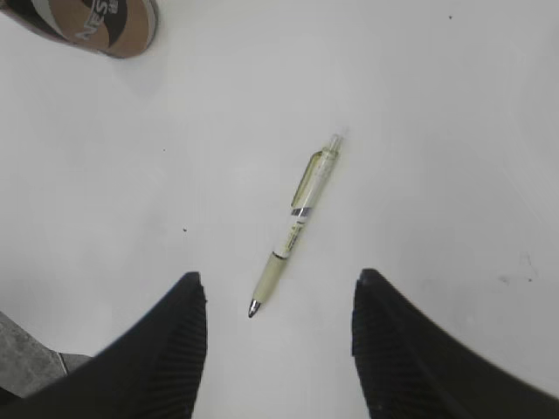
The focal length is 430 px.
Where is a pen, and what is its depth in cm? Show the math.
Position in the image: (295, 224)
Edges: (248, 314), (336, 134)
Apparent size = √((336 − 248)² + (314 − 134)²) = 200 px
Physical size ≈ 14.6 cm
Depth = focal length × physical size / apparent size = 430 × 14.6 / 200 = 31.4 cm
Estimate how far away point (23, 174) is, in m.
0.39
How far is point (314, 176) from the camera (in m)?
0.29
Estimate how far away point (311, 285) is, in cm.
30.7
